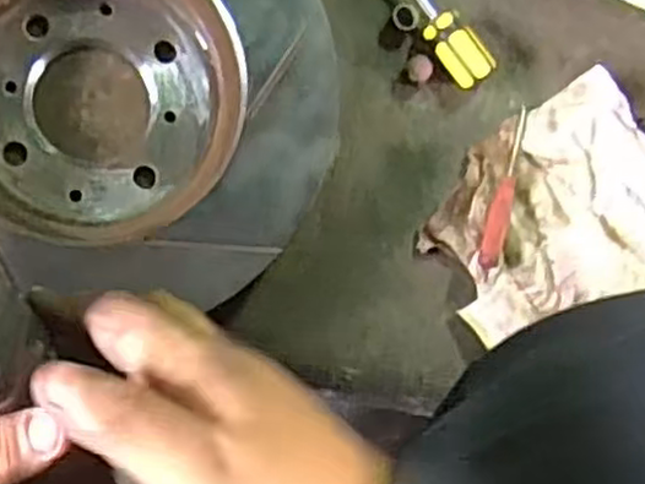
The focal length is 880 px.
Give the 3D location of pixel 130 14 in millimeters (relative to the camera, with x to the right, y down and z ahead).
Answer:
(-106, -126, 487)

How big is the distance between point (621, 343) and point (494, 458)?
69 millimetres

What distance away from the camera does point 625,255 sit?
0.523m

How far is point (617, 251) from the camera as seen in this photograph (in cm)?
52.1

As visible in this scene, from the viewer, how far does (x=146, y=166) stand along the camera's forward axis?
1.582 feet

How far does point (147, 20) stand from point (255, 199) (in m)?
0.124

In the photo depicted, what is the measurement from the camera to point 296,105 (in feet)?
1.505

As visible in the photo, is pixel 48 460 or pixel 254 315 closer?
pixel 48 460

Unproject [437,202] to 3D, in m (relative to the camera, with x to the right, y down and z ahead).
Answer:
(0.065, -0.022, 0.511)

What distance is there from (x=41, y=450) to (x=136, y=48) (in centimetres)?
29.3

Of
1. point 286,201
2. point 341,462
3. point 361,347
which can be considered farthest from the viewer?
point 361,347

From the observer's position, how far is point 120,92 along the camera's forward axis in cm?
48.6

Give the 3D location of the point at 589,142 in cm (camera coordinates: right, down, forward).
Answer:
(15.4, -5.7, 52.6)

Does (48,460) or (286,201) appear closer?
(48,460)

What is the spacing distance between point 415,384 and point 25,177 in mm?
246

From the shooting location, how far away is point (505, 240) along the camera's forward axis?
0.505 meters

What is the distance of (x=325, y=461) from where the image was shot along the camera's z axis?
0.236 m

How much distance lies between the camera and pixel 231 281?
0.443 m

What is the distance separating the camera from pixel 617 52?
543mm

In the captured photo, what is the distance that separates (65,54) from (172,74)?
0.059 meters

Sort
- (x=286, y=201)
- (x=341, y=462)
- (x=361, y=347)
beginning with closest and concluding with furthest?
(x=341, y=462) < (x=286, y=201) < (x=361, y=347)

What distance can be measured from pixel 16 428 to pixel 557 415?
0.211 m

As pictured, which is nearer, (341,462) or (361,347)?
(341,462)
